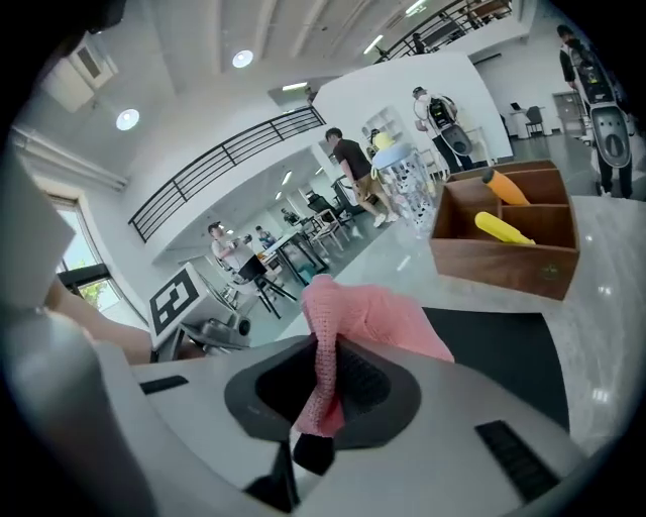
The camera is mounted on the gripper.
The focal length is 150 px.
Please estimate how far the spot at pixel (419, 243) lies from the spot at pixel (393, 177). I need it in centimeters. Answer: 15.7 centimeters
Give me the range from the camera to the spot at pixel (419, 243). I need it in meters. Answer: 0.310 meters
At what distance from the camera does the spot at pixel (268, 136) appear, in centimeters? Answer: 327.7 centimeters
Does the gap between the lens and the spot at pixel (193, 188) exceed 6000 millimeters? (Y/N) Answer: N
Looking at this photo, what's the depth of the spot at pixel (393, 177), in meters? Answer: 0.259 meters
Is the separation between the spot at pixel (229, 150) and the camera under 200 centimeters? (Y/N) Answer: N
